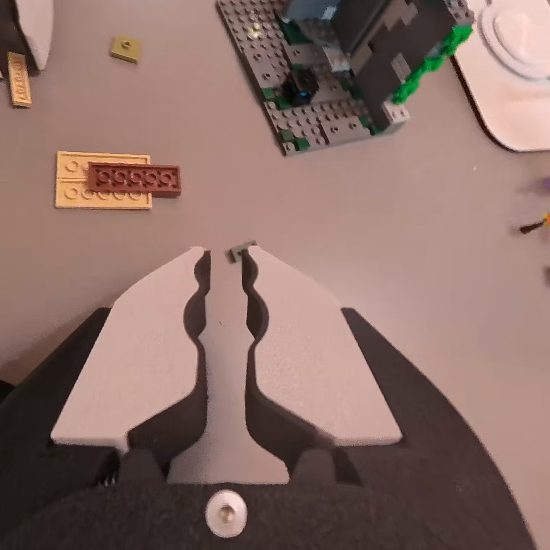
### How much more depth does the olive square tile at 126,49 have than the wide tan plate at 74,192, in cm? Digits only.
3.2

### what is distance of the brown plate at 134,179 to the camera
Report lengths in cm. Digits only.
17.7

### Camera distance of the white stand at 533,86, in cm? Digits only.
34.9

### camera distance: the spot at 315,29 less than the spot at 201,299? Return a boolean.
False

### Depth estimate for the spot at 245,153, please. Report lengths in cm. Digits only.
21.5

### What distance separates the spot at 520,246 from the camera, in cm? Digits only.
28.5

